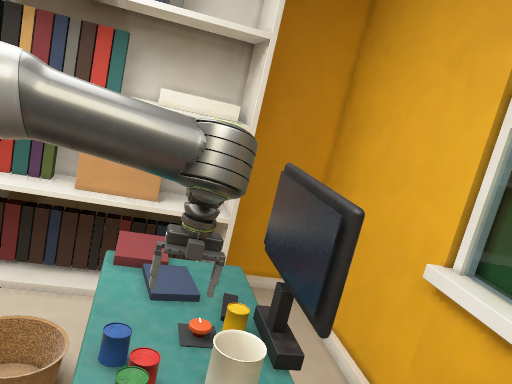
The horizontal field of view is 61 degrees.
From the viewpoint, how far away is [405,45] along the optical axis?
263.5 centimetres

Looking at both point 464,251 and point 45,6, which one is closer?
point 464,251

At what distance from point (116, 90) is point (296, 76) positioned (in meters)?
1.254

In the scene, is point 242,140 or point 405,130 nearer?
point 242,140

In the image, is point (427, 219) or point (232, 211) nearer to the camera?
point (427, 219)

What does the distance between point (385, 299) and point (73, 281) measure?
190.0cm

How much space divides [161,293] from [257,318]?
1.018 ft

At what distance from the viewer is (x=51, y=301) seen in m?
2.586

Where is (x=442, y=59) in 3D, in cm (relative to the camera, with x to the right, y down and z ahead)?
(96.7, -68.7, 227.3)

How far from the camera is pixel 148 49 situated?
9.302 feet

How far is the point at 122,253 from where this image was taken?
156.9cm

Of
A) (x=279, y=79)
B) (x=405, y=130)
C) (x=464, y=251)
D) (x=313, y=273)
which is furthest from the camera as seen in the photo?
(x=279, y=79)

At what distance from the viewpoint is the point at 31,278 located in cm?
269.0

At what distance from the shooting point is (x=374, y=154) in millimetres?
2768

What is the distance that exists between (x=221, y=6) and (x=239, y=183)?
2.624 metres

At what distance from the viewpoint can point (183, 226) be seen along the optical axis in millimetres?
857

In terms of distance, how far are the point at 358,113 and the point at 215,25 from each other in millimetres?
1167

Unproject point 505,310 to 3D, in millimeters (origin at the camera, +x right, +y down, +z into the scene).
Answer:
(930, 442, 1634)

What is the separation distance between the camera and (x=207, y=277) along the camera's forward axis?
5.342ft

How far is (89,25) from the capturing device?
256.0cm

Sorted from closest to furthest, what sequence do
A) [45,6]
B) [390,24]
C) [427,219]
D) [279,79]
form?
[427,219] → [45,6] → [390,24] → [279,79]

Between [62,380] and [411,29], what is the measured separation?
8.633 ft

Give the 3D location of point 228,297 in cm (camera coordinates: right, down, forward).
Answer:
(-9.2, 35.4, 146.9)
